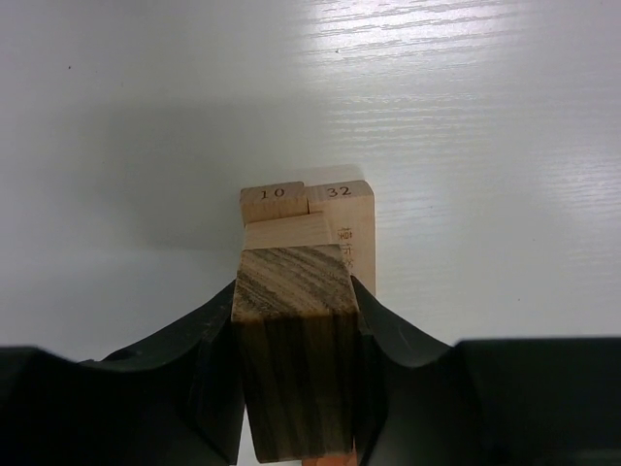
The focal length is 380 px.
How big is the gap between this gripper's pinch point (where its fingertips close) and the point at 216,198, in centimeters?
4.5

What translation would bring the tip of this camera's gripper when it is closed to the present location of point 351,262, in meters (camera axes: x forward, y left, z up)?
(0.005, -0.022, 0.007)

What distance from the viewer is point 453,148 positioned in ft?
0.49

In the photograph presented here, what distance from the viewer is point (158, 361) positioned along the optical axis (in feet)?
0.21

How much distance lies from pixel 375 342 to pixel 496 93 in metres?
0.11

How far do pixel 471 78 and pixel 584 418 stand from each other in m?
0.13

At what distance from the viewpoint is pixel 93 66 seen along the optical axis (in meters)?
0.12

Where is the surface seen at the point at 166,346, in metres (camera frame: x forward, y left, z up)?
(0.078, 0.030, -0.023)

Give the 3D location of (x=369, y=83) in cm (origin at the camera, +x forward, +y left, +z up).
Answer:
(13.4, -1.9, 5.3)

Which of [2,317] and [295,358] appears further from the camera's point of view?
[2,317]

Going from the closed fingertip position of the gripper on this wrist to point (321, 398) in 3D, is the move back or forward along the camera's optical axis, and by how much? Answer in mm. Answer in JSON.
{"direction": "back", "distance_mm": 50}

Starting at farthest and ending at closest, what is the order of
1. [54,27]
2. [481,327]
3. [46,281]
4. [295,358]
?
[481,327] > [46,281] > [54,27] > [295,358]

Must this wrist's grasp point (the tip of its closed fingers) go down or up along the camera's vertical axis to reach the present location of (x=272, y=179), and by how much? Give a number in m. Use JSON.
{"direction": "up", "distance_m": 0.040}

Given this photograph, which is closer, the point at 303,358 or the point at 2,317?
the point at 303,358

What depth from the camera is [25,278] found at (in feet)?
0.52

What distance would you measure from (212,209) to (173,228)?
18 millimetres

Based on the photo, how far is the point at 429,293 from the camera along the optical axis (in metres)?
0.18

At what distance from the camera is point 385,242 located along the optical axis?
0.17 m

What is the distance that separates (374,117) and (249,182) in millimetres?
53

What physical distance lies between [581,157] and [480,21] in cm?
7.4

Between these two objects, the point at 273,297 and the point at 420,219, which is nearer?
the point at 273,297

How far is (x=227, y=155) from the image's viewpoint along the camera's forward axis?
14.1 centimetres

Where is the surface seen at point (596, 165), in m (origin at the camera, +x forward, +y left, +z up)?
(0.159, -0.119, 0.029)

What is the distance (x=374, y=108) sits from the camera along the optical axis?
13.8cm

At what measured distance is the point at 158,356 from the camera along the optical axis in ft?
0.23

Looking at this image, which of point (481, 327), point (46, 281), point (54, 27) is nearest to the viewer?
point (54, 27)
